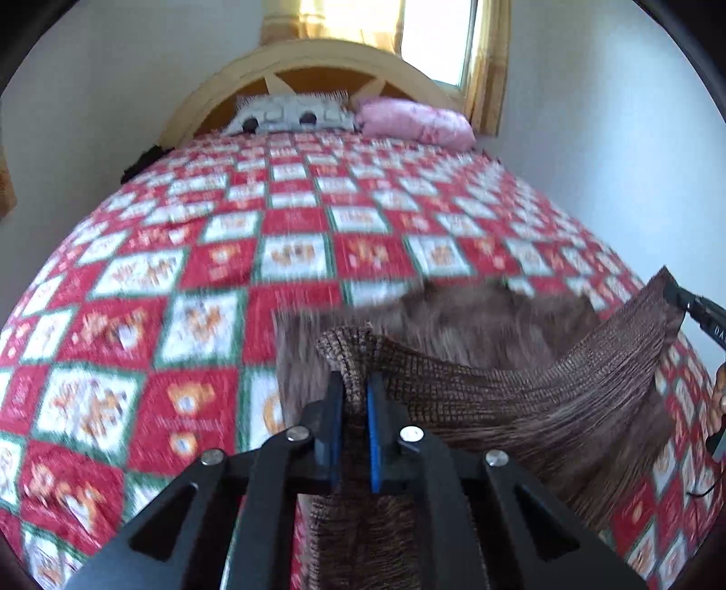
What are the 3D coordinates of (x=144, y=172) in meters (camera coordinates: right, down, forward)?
(-0.730, -0.478, 0.668)

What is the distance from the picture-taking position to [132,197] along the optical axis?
1.599ft

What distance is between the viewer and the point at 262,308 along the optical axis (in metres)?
0.26

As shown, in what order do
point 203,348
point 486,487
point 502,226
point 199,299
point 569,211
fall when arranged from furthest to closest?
point 569,211
point 502,226
point 199,299
point 203,348
point 486,487

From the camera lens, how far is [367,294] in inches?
11.26

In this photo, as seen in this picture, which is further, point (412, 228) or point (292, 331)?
point (412, 228)

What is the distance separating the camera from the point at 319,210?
0.41 meters

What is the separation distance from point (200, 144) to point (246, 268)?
100.8cm

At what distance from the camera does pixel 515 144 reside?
1560 mm

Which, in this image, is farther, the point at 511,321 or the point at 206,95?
the point at 206,95

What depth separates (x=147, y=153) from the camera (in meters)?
1.06

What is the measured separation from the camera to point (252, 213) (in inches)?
15.73

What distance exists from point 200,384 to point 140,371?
2.75 inches

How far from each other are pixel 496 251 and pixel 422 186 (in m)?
0.28

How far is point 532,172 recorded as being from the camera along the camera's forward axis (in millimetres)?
1682

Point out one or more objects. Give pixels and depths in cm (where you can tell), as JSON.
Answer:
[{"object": "brown knit garment", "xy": [521, 386]}, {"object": "quilt", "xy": [181, 271], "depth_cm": 29.0}]

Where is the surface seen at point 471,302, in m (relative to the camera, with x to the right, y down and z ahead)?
(0.132, -0.008, 0.295)

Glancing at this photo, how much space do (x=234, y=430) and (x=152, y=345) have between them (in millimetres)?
128
